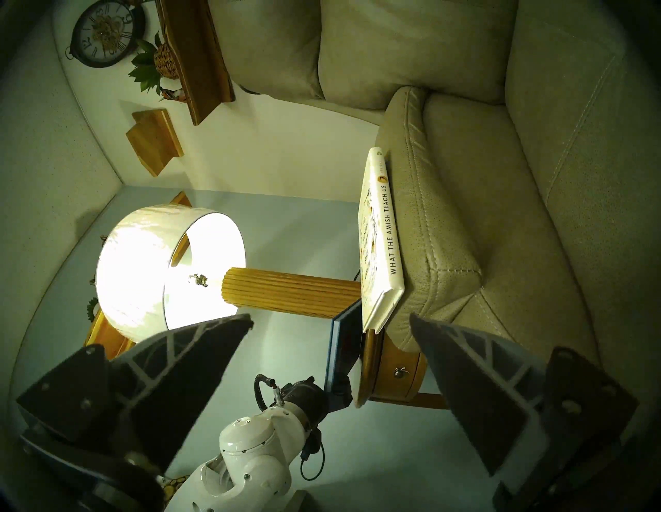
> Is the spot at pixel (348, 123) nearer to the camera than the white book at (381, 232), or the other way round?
Should be the white book at (381, 232).
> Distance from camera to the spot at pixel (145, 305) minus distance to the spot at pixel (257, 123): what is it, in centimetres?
Looks like -63.5 centimeters.
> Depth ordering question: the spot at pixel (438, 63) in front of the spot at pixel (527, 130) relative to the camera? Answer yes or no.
No.
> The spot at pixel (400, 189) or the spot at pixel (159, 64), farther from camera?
That would be the spot at pixel (159, 64).
